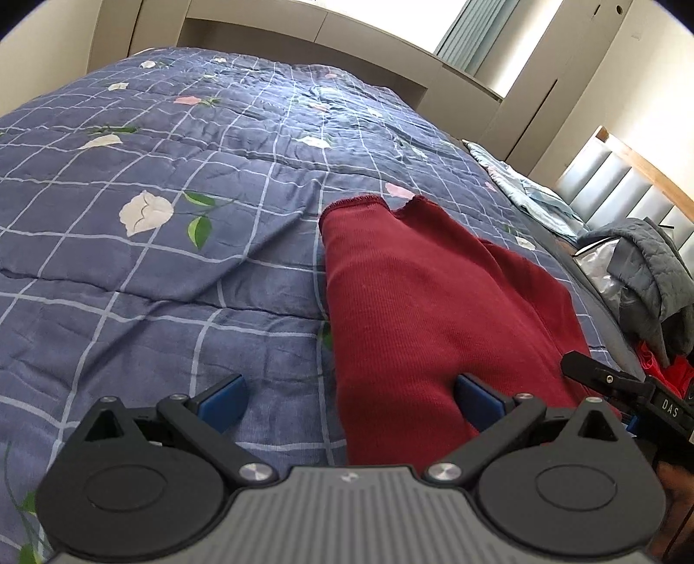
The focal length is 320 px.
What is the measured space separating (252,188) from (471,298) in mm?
204

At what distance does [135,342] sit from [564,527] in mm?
179

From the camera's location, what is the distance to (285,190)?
0.286 metres

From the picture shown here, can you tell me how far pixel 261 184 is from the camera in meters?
0.277

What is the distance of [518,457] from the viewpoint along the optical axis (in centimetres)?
5.9

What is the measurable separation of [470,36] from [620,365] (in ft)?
7.215

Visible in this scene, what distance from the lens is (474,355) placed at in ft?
0.484

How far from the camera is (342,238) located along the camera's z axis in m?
0.193

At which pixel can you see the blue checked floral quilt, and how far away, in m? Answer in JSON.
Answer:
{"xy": [174, 217], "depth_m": 0.200}

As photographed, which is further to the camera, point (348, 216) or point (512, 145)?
point (512, 145)

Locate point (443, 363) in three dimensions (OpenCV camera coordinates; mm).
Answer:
(40, 28, 133)

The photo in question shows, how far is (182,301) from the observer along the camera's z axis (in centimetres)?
16.6

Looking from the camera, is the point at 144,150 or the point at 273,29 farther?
the point at 273,29

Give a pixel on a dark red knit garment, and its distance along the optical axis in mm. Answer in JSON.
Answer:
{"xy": [417, 313], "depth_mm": 152}

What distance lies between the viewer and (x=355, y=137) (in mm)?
475

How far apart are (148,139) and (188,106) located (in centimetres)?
14.2

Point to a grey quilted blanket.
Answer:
(651, 278)

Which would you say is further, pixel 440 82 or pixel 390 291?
pixel 440 82

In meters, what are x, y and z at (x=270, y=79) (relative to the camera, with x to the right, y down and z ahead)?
(-0.203, -0.559, 0.658)

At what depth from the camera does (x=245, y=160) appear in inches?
12.03
